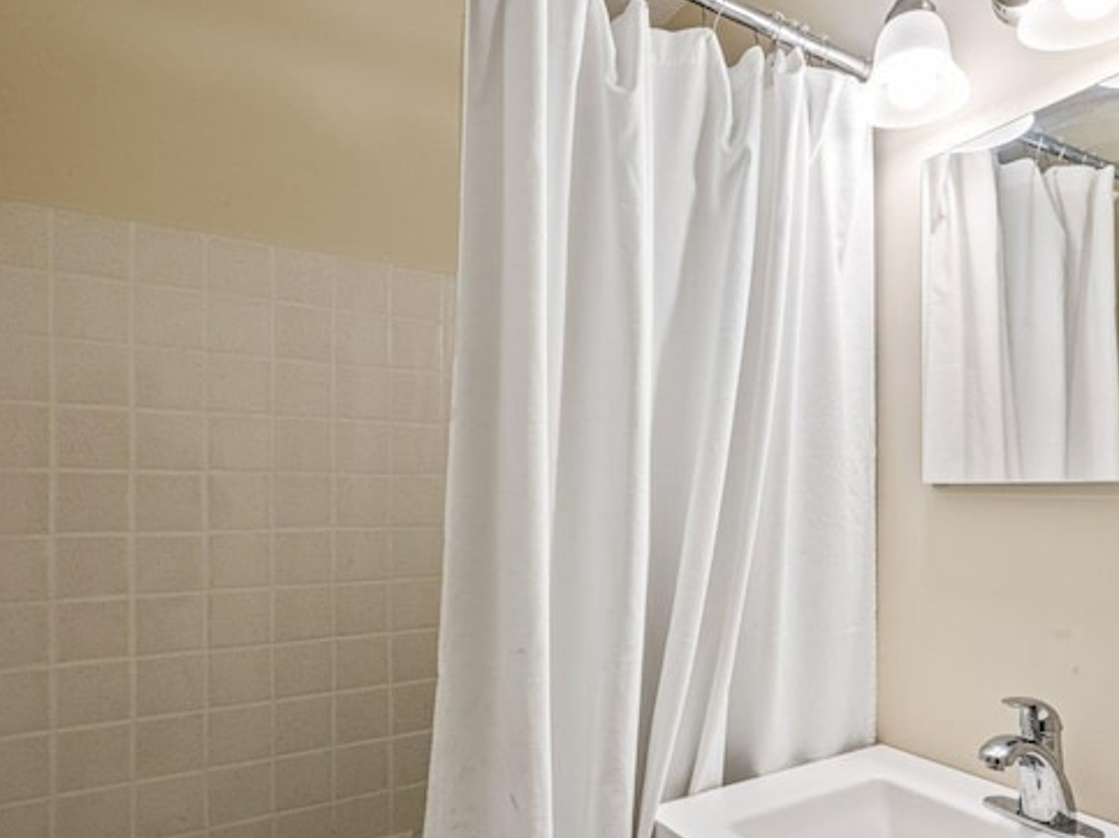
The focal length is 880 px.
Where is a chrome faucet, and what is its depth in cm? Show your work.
Pixel: (1036, 774)
Edges: (1008, 697), (1062, 836)
Apparent size = sqrt((1062 - 1008)^2 + (836 - 697)^2) = 149 px
True size ≈ 16.4 cm
Distance from the camera = focal length * true size / apparent size = 880 * 16.4 / 149 = 96.9 cm
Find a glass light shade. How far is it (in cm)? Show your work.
Pixel: (913, 72)
Edges: (909, 126), (920, 10)
Apparent size = sqrt((920 - 909)^2 + (126 - 10)^2) = 117 px
True size ≈ 14.1 cm
Distance from the camera = focal length * true size / apparent size = 880 * 14.1 / 117 = 106.1 cm
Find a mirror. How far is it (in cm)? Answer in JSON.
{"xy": [1085, 285], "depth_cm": 102.7}
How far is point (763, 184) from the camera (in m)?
1.16
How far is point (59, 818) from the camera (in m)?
1.22
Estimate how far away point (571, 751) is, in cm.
102.5
